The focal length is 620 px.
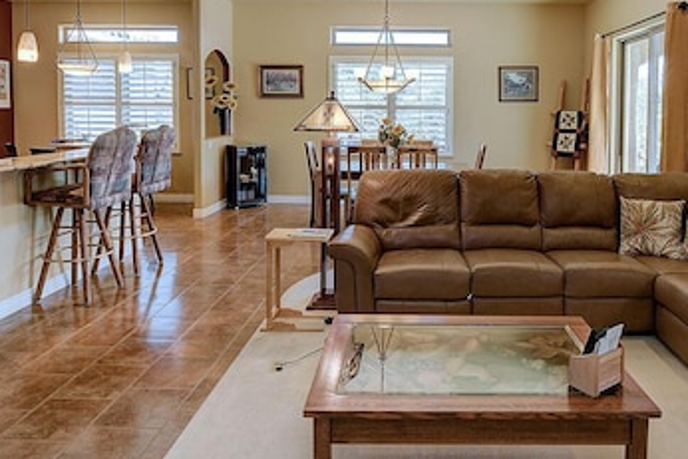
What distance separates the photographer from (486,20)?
8.22m

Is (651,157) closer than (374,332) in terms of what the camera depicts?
No

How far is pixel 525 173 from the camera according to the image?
430 centimetres

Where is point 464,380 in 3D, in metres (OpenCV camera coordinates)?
(0.45, 0.55, 2.32)

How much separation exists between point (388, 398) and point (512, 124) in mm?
6969

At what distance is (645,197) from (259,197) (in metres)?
5.79

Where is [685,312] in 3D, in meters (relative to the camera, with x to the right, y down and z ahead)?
(1.79, 0.44, 3.13)

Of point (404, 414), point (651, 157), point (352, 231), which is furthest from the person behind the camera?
point (651, 157)

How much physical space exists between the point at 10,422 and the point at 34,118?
7.26 metres

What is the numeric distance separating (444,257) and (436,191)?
55 cm

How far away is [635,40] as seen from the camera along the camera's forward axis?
651cm

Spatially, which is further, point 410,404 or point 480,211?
point 480,211

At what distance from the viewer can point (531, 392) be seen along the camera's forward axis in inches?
85.6

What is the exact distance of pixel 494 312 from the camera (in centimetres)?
366

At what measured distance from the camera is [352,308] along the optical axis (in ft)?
12.2

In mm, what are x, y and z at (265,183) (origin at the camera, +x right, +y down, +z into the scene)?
(-1061, -672, 8878)

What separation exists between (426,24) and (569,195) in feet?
16.2

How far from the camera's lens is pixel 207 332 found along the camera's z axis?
13.3 feet

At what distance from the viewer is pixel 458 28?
8272 mm

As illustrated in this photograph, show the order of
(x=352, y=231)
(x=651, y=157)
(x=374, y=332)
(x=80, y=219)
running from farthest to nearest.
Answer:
(x=651, y=157) → (x=80, y=219) → (x=352, y=231) → (x=374, y=332)

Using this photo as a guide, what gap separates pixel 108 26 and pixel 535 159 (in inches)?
248

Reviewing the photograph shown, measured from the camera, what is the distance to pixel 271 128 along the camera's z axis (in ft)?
29.2

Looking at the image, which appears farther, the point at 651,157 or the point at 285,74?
the point at 285,74
